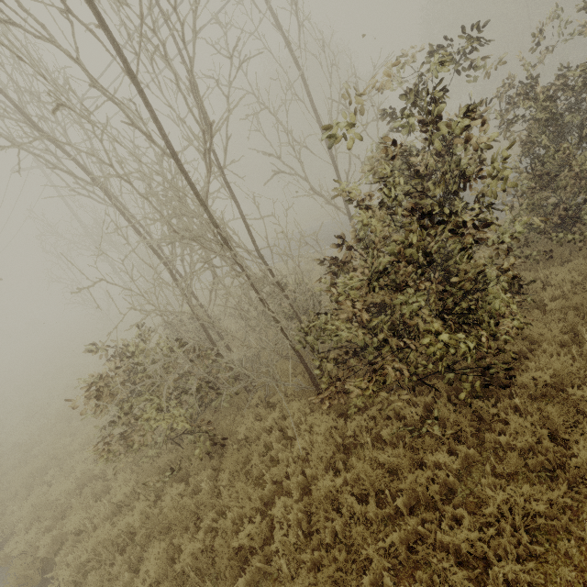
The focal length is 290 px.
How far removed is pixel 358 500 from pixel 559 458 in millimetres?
3153

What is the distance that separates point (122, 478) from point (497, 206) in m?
16.7

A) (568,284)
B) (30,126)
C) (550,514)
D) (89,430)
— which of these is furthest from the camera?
(89,430)

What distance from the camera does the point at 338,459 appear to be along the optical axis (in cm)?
579

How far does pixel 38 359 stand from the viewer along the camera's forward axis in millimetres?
26688

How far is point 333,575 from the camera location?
4211mm

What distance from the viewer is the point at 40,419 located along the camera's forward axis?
45.6 feet

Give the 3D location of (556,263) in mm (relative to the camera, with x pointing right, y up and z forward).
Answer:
(6844, 776, 7645)

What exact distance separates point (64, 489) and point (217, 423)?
4.61 m

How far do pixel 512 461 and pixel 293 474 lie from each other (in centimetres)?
381

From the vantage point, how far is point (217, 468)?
705 cm

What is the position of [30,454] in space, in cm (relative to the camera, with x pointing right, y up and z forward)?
(-1016, -622, 1134)

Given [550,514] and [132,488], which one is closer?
[550,514]

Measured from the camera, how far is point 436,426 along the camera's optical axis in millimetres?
5008

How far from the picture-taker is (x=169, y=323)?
6852mm

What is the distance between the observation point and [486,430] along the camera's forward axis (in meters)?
5.20

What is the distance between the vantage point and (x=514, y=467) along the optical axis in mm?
4383

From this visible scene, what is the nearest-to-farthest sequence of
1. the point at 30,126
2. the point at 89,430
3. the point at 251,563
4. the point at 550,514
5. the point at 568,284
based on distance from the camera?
the point at 550,514, the point at 251,563, the point at 30,126, the point at 568,284, the point at 89,430

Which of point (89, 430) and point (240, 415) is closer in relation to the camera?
point (240, 415)

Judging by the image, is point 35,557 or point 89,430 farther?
point 89,430
